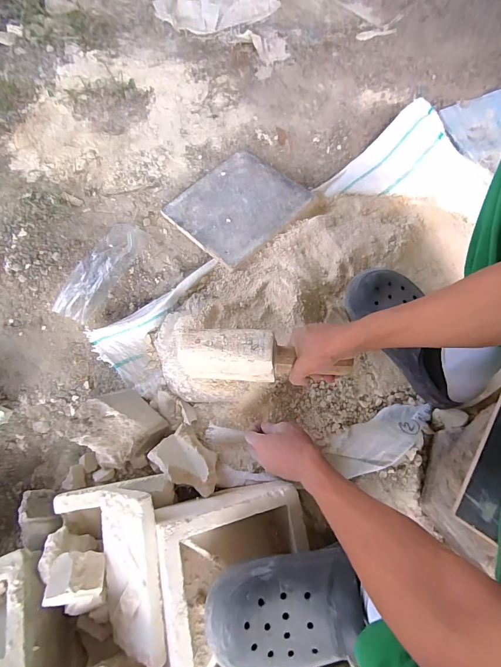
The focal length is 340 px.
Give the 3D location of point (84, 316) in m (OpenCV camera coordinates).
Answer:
(-0.330, -0.033, 0.683)

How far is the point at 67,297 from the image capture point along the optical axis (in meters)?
0.686

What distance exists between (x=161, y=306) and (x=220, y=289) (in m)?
0.120

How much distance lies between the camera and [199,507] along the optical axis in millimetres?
473

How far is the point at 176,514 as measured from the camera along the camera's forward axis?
1.516ft

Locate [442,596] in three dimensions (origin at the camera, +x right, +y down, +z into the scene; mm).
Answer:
(133, 182, 239)

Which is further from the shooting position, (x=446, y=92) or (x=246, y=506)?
(x=446, y=92)

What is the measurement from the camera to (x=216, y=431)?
57.7cm

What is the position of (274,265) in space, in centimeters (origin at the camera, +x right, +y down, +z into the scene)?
(4.7, -13.0, 65.9)

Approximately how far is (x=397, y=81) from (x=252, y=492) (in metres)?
0.991

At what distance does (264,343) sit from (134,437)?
0.258m

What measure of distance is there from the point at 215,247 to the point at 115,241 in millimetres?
224

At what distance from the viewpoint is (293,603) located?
0.387 m

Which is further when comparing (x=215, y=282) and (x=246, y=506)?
(x=215, y=282)

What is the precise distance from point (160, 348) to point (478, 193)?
2.331 feet

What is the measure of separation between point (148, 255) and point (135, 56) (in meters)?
0.605

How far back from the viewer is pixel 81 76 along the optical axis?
898mm

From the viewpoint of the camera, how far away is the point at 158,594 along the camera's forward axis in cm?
43.0

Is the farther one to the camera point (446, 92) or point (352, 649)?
point (446, 92)

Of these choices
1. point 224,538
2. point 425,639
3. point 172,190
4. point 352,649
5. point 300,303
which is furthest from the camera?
point 172,190

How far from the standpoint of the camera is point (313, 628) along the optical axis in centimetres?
38.6

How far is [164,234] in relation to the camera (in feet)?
2.492

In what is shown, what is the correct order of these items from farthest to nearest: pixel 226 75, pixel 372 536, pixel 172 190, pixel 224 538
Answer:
pixel 226 75 → pixel 172 190 → pixel 224 538 → pixel 372 536
